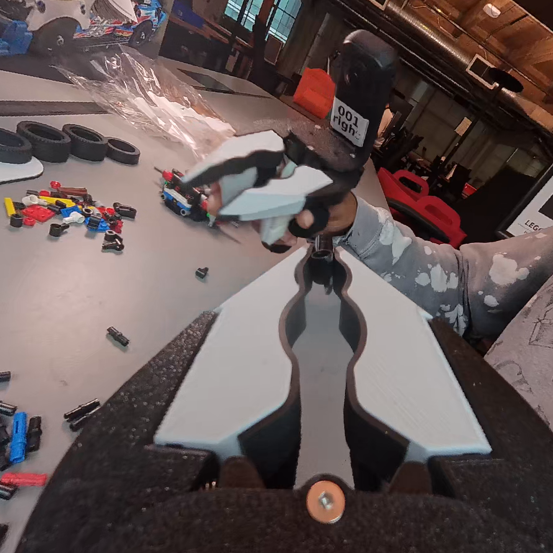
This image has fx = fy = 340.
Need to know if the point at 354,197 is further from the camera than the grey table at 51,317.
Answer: Yes
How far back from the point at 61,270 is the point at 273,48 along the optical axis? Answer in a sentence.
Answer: The difference in camera distance, the point at 273,48 minus the point at 61,270, is 443.6 centimeters.
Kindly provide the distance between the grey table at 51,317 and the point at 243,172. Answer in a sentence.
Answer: The real-world distance between the grey table at 51,317 and the point at 243,172 is approximately 16.1 centimeters.
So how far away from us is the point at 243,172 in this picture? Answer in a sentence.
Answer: The camera sees the point at 243,172 at a depth of 26.2 centimeters.
